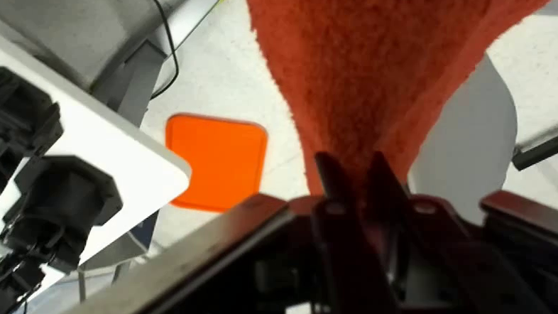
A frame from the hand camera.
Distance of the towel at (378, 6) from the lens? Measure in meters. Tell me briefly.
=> From the viewpoint of this photo, the towel at (378, 6) is 0.162 meters away.
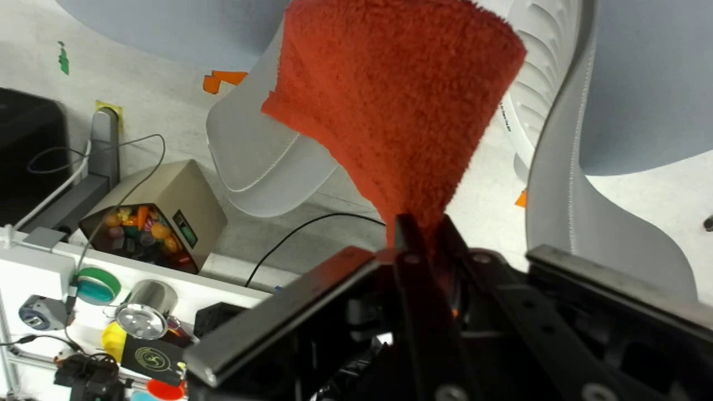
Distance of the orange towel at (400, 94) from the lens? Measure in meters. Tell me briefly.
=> From the viewpoint of this photo, the orange towel at (400, 94) is 0.175 meters away.
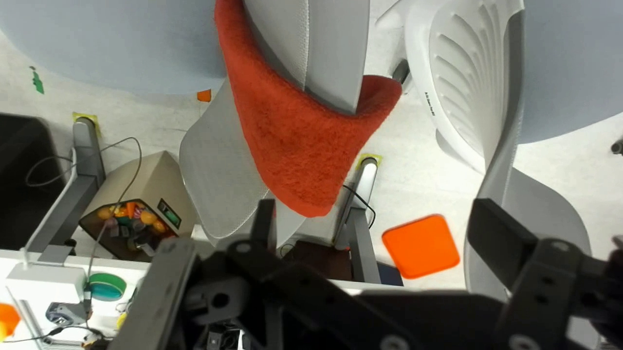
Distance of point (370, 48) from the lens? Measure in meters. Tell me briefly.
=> From the viewpoint of this photo, point (370, 48) is 1.179 meters away.
